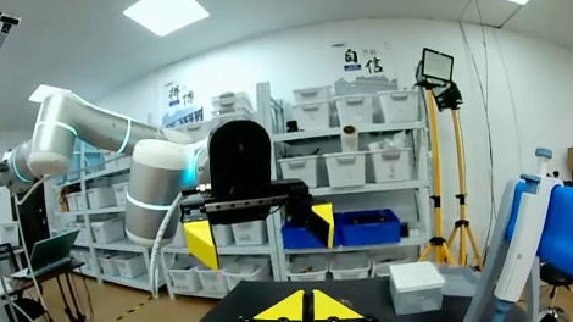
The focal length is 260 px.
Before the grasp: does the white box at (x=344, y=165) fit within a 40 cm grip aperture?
Yes
